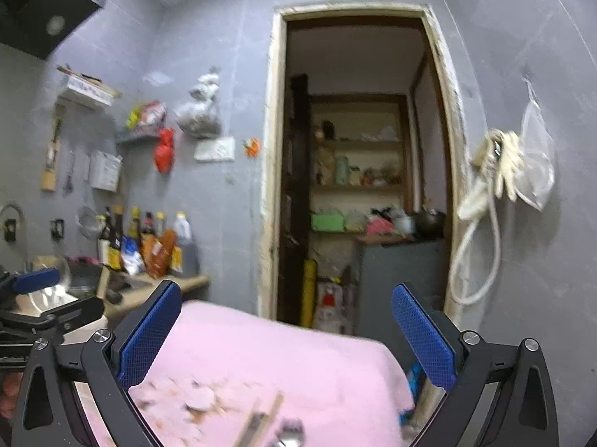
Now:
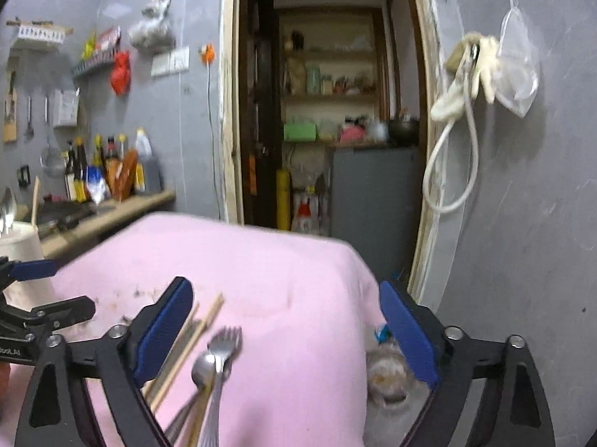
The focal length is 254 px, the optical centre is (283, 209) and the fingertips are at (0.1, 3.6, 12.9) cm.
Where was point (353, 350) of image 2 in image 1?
[397, 436]
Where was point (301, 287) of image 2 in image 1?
[349, 384]
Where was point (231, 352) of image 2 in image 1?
[299, 441]
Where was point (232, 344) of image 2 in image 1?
[298, 434]
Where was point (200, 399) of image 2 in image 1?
out of view
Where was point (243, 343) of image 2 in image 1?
[305, 432]
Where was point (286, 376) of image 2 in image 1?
out of view
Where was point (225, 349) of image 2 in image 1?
[292, 438]
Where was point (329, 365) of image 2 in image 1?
out of view
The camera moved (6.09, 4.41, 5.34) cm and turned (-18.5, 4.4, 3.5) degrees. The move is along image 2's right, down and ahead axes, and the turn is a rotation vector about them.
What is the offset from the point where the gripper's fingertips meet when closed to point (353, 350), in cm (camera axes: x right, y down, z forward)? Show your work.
Match in image 1: (397, 436)
Lens distortion: too large to triangulate
Estimated depth ~ 22.0 cm
Right of the camera ~ 7.1 cm
Down from the camera ~ 14.2 cm
Offset = (right, down, depth) - fingertips = (7.1, 14.2, 22.0) - (0.1, 3.6, 12.9) = (7.0, 10.6, 9.1) cm
Between the fingers? no
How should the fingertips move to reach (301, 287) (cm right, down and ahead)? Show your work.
Match in image 1: (349, 384)
Lens distortion: too large to triangulate
Estimated depth ~ 31.8 cm
Right of the camera ~ 2.4 cm
Down from the camera ~ 10.2 cm
Offset = (right, down, depth) - fingertips = (2.4, 10.2, 31.8) - (0.1, 3.6, 12.9) = (2.3, 6.6, 18.9) cm
Between the fingers? no
